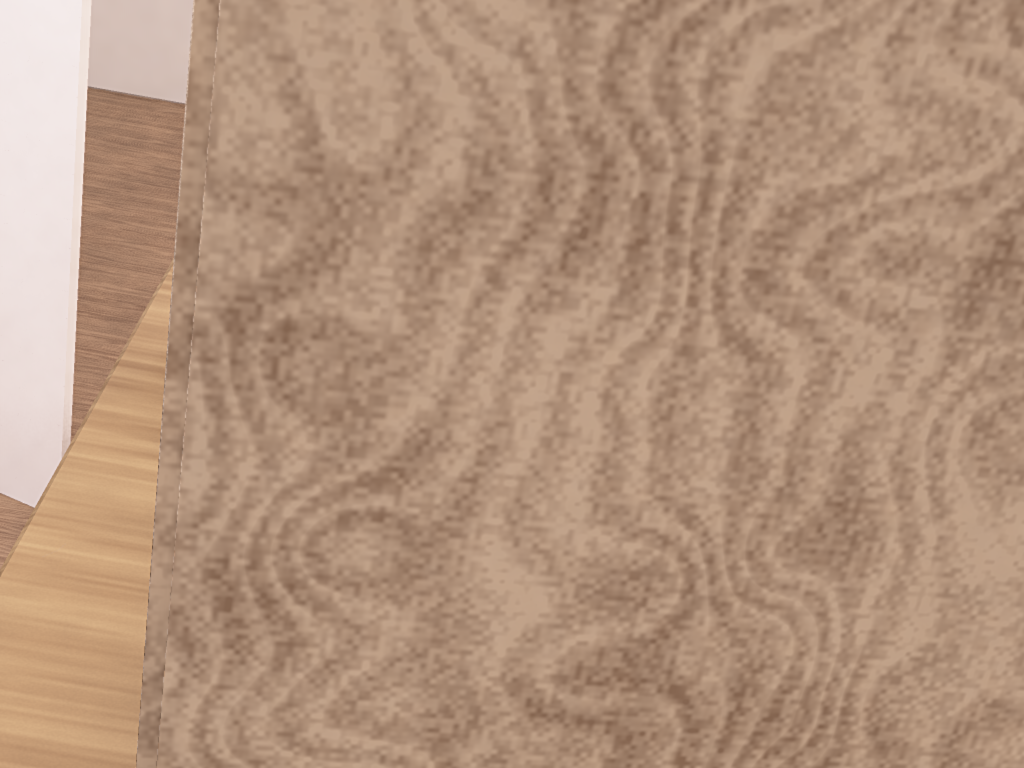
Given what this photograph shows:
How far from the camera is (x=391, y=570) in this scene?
0.997ft

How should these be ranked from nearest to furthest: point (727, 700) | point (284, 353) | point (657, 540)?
point (284, 353) < point (657, 540) < point (727, 700)

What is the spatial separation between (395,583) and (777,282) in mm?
81

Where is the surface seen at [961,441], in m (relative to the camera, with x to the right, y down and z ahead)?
(0.075, 0.010, 0.305)

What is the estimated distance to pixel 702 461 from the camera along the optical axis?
0.987 feet

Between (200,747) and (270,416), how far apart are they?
6.9cm

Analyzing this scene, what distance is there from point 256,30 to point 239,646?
109 millimetres

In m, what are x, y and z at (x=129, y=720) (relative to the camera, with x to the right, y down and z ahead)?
(-0.104, 0.091, 0.493)

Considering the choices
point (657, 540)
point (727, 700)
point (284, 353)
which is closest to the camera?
point (284, 353)

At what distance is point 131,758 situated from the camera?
1.576ft

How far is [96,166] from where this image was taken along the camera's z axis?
104.30 inches

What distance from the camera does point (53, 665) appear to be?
50.7 cm

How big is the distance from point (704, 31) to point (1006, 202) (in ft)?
0.190

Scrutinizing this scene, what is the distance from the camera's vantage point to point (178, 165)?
106.23 inches

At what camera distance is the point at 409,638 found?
0.312 metres

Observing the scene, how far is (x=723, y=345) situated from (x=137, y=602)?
0.295 metres

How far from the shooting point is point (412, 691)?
318 mm

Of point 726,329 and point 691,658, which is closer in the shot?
point 726,329

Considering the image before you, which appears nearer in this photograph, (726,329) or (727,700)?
(726,329)

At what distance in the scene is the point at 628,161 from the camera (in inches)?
10.69

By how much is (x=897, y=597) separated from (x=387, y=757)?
95 mm

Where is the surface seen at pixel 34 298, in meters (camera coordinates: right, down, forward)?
(-0.465, -0.083, 1.774)

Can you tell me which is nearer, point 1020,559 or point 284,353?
point 284,353
